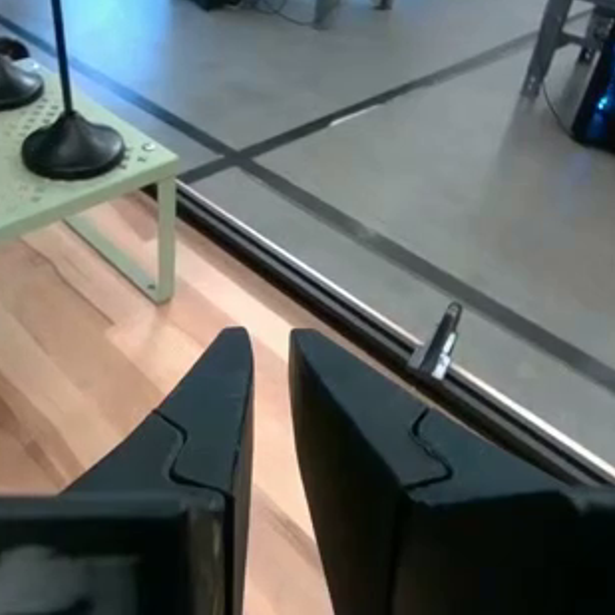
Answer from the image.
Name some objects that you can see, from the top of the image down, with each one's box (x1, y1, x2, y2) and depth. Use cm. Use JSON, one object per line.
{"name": "black round base stand", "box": [22, 111, 125, 179], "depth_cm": 41.6}
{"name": "silver metal clamp", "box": [408, 303, 464, 380], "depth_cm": 44.9}

